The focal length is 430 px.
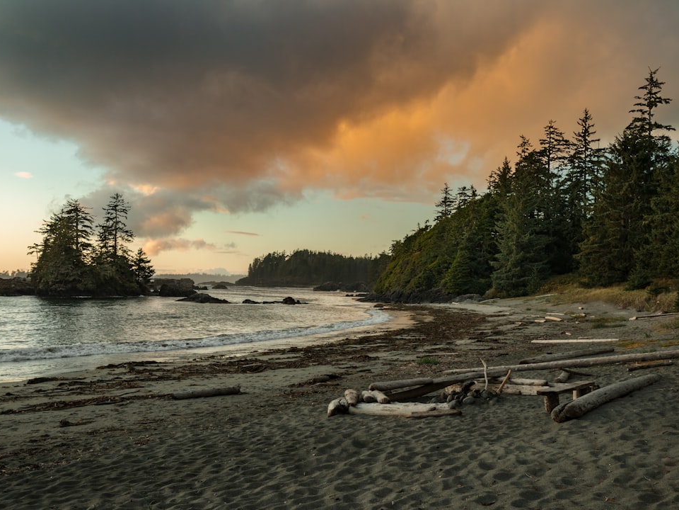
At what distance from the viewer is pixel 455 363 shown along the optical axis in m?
14.7

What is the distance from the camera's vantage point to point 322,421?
8.59m

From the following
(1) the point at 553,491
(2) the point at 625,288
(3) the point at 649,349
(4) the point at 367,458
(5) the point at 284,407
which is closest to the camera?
(1) the point at 553,491

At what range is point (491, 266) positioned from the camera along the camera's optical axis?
80.0 metres

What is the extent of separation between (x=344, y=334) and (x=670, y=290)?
2205 cm

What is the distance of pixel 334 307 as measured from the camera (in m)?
64.3

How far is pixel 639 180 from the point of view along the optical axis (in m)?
47.2

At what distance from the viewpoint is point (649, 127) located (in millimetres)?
52609

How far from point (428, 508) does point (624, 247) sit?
48449mm

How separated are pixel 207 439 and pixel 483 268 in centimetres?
7537

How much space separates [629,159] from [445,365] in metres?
45.7

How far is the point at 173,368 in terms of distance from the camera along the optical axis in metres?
16.4

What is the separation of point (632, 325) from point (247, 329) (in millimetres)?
24366

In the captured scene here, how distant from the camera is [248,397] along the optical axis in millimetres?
11451

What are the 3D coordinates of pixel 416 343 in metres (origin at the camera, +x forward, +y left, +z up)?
(22.49, -4.01, -4.67)

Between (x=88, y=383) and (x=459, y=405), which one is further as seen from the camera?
(x=88, y=383)

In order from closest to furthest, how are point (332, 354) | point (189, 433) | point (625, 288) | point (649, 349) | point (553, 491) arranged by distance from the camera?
point (553, 491)
point (189, 433)
point (649, 349)
point (332, 354)
point (625, 288)

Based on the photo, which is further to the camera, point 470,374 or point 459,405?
point 470,374

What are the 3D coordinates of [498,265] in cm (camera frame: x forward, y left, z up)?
(6657, -2460, -161)

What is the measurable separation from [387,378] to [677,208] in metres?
30.0

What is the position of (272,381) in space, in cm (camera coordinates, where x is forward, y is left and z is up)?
(1369, 216, -408)

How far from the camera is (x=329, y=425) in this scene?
8.30 m

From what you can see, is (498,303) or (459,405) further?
(498,303)
